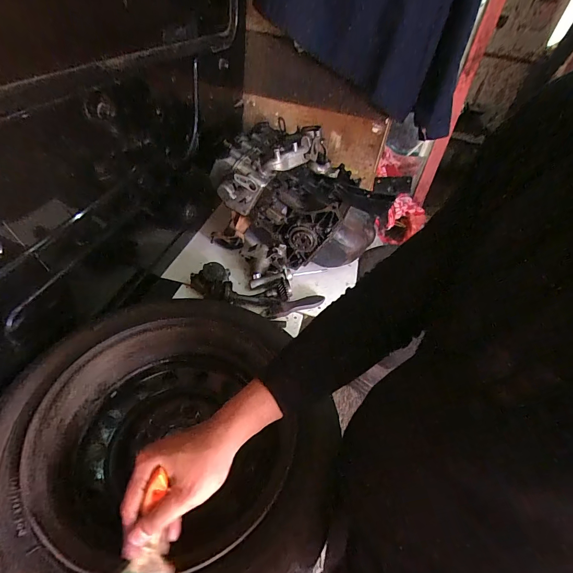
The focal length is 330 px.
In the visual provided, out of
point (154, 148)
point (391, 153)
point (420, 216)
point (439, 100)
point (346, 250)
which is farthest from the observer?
point (391, 153)

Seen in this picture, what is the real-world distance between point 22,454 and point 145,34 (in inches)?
29.96

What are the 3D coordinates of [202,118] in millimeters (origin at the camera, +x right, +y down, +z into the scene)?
(-334, -665, 1325)

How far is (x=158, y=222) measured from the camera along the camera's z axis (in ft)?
3.401

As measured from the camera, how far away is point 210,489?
32.9 centimetres

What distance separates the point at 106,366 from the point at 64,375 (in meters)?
0.066

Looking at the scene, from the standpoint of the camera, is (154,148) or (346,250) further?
(346,250)

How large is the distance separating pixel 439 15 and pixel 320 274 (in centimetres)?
77.2

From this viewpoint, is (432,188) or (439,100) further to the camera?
(432,188)

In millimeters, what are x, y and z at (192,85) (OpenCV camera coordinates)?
(-275, -585, 974)

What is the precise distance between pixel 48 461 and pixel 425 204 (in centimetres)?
255.7

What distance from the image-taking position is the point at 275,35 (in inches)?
43.89

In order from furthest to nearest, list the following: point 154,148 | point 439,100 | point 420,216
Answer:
point 420,216 > point 439,100 > point 154,148

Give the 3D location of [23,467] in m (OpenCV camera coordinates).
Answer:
(-0.355, 0.245, 0.451)

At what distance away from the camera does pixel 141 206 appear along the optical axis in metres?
0.967

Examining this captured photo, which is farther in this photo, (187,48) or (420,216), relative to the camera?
(420,216)

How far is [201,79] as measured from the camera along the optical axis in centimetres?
104.3

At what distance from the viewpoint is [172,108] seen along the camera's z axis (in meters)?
1.085

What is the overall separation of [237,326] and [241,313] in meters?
0.033

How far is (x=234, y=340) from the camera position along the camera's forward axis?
2.275 ft

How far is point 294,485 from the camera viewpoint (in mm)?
466

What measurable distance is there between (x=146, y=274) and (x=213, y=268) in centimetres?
19.7

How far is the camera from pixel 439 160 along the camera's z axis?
229.8cm
